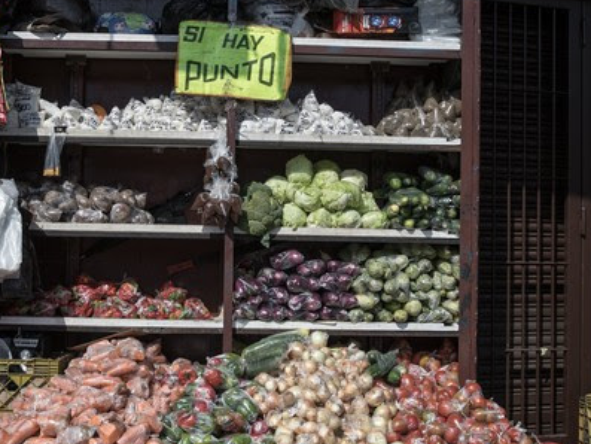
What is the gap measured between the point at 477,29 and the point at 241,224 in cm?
210

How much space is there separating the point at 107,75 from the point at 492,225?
10.8ft

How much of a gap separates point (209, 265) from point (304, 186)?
105 centimetres

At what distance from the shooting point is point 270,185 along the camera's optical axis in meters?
5.50

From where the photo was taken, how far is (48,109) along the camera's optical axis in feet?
17.6

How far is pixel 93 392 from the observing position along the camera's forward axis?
15.1ft

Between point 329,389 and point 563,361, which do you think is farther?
point 563,361

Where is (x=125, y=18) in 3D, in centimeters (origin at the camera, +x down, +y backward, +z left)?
(-145, -539, 121)

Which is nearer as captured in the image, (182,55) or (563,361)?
(182,55)

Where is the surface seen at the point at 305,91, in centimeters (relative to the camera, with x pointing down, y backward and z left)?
(-103, -611, -8)

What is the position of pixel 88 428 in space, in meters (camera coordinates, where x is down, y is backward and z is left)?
(1.17, -4.29, 1.17)

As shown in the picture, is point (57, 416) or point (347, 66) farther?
point (347, 66)

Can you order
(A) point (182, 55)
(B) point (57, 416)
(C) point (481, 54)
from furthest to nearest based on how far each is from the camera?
(C) point (481, 54)
(A) point (182, 55)
(B) point (57, 416)

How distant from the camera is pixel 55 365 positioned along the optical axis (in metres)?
5.09

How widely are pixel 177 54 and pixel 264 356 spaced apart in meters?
2.15

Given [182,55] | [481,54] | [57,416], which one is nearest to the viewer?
[57,416]

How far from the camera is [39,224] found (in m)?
5.17

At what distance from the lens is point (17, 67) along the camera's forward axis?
19.0 ft

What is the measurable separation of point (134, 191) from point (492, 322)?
306 cm

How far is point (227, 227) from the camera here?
17.2 ft

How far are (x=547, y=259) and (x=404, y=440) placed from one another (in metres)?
2.52

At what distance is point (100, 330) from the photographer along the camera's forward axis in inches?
208

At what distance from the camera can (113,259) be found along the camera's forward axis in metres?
5.94
